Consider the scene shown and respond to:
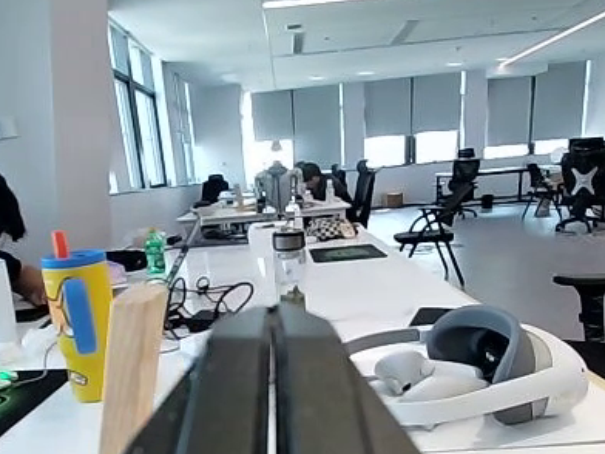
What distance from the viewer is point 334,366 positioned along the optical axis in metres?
0.073

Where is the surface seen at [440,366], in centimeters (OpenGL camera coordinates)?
(17.2, -17.4, -58.2)

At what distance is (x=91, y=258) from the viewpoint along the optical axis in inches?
23.98

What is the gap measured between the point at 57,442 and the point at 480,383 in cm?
50.6

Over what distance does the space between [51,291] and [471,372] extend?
549 mm

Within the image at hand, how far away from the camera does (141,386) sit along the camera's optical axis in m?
0.220

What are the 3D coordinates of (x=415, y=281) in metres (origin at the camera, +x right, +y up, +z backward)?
(0.287, -0.142, -1.216)

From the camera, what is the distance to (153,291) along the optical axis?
233mm

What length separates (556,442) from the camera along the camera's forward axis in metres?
0.467

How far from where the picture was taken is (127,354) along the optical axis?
0.218 metres

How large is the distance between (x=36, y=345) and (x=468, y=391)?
2.469 ft

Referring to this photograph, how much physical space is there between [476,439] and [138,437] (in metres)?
0.505

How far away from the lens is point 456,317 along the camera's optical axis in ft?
1.990

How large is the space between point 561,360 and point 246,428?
531 mm

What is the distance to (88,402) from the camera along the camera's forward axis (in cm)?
61.0

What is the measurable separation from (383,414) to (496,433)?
0.505m

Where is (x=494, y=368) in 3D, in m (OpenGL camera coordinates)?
(0.233, -0.173, -0.574)

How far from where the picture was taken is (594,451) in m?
0.450
